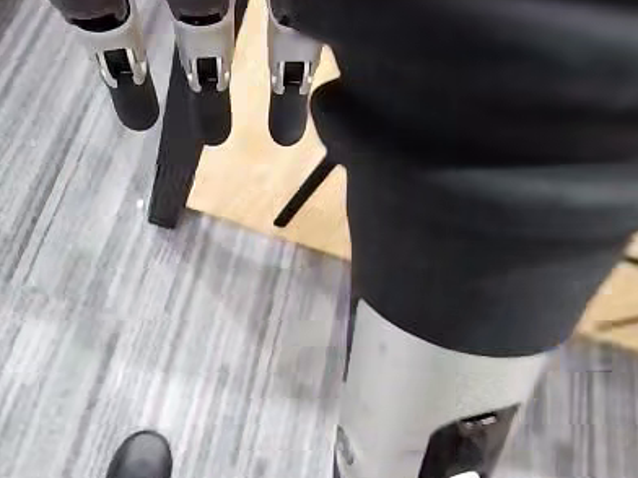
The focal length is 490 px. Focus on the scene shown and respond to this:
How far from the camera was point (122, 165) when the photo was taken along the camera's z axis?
2.256ft

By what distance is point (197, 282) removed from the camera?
672 millimetres

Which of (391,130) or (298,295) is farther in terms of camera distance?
(298,295)

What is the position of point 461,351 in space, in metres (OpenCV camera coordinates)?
(0.026, 0.021, 0.093)

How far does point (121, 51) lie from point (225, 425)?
1.912 feet

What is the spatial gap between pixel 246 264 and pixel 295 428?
0.778ft

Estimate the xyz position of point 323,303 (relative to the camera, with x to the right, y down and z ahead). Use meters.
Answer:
(0.005, 0.095, 0.725)

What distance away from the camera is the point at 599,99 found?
6.2cm

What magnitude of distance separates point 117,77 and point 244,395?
1.861 feet

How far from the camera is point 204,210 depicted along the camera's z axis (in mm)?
712

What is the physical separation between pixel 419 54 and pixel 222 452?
64.9cm

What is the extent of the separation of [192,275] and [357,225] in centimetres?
61.2

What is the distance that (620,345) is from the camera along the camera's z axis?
2.840 feet

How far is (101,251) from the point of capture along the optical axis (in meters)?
0.639

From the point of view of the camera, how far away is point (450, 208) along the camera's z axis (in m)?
0.075

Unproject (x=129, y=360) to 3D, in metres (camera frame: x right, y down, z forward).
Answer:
(-0.246, 0.158, 0.610)

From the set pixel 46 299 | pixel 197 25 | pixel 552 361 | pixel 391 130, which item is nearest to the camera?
pixel 391 130

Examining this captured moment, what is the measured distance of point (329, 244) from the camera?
0.740 meters

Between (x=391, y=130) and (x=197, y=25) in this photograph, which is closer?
(x=391, y=130)

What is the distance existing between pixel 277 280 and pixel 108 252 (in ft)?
0.790

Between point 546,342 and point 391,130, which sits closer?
point 391,130

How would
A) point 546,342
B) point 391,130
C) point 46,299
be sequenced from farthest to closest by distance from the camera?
point 46,299 → point 546,342 → point 391,130

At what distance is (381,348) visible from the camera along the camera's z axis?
10.1cm
